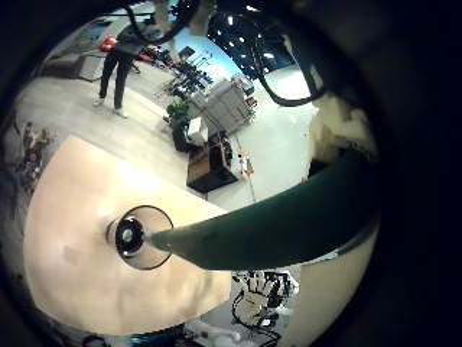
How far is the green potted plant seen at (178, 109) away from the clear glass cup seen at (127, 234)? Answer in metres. 1.699
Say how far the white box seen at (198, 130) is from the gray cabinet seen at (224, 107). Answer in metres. 0.700
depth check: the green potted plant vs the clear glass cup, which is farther green potted plant
